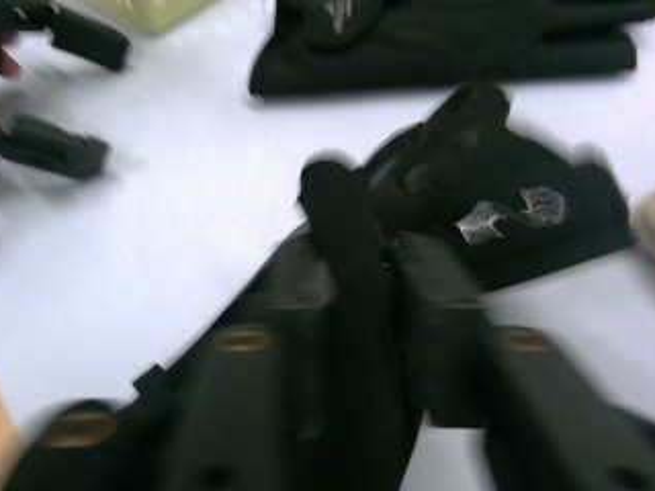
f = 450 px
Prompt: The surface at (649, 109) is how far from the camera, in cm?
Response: 19.5cm

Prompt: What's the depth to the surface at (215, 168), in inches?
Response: 8.3in

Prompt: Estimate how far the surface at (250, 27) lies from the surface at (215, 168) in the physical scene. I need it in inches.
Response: 4.4in

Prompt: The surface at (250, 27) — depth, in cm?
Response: 26.9cm

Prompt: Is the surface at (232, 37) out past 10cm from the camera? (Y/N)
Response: Y

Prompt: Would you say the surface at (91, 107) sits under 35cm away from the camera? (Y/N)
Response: Y

